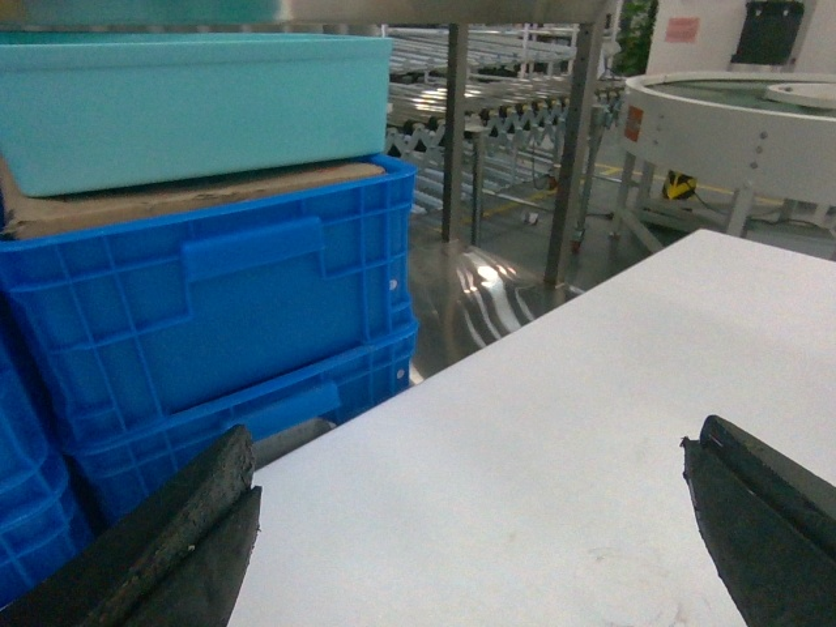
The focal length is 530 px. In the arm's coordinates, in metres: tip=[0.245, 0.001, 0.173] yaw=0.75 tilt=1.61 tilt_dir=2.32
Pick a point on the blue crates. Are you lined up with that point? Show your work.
Blue crates: at (224, 315)
Where the gripper would land if lowered vertically: below the picture
Gap right in the picture ~ -0.166 m
Gap up in the picture ~ 0.284 m
Picture right, in the arm's axes = (cos(yaw), sin(yaw)) = (cos(0.75), sin(0.75)) = (0.732, 0.682)
Picture up, in the arm's axes = (-sin(yaw), cos(yaw)) = (-0.682, 0.732)
Move = gap right * picture right + gap up * picture up = -0.166 * (0.732, 0.682) + 0.284 * (-0.682, 0.732) = (-0.315, 0.095) m
New position = tip + move = (0.245, 0.001) + (-0.315, 0.095) = (-0.070, 0.096) m
Distance to move = sqrt((-0.315)**2 + 0.095**2) = 0.329 m
Lined up (within 0.02 m)? 0.329 >= 0.02, so no
